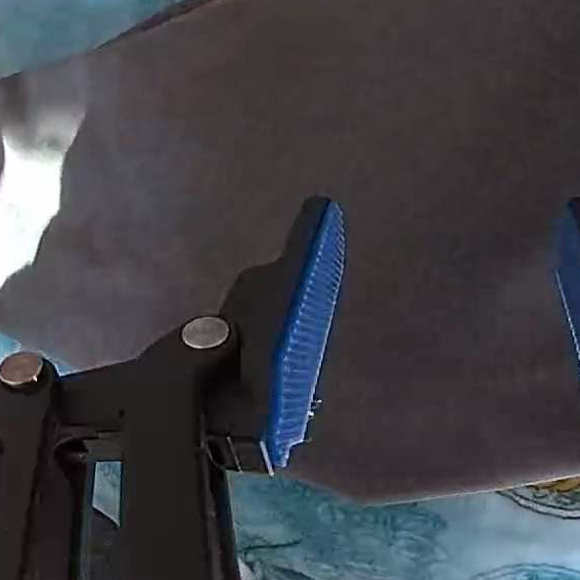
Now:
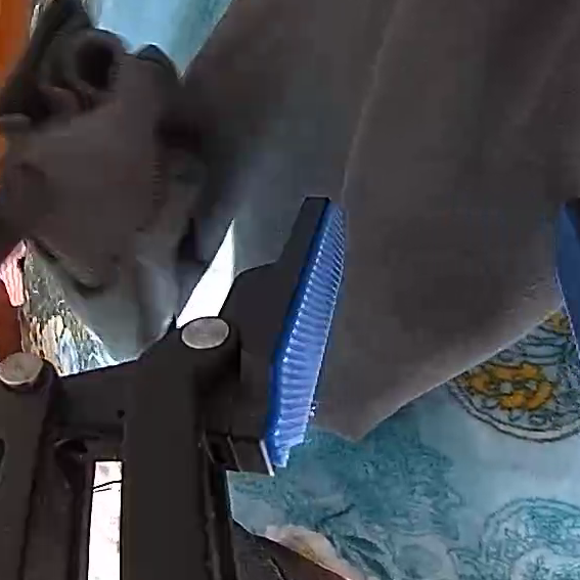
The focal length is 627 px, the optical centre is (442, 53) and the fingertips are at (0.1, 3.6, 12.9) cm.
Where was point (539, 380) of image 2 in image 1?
[577, 469]
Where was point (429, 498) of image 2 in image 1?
[410, 552]
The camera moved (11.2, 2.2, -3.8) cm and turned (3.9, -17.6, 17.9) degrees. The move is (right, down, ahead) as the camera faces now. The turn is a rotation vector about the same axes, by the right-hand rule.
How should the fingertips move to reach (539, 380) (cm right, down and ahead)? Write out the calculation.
In image 1: (577, 469)
Lens distortion: too large to triangulate
Depth ≈ 18.2 cm
Right of the camera ≈ 3.2 cm
Down from the camera ≈ 10.6 cm
Offset = (right, down, depth) - fingertips = (3.2, 10.6, 18.2) - (0.1, 3.6, 12.9) = (3.1, 7.0, 5.3) cm
Is that point where the fingertips would close? no
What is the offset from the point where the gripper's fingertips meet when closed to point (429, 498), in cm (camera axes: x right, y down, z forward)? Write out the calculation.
In image 1: (410, 552)
Lens distortion: too large to triangulate
Depth ≈ 20.5 cm
Right of the camera ≈ -0.5 cm
Down from the camera ≈ 17.9 cm
Offset = (right, down, depth) - fingertips = (-0.5, 17.9, 20.5) - (0.1, 3.6, 12.9) = (-0.6, 14.3, 7.6) cm
Is that point where the fingertips would close? no
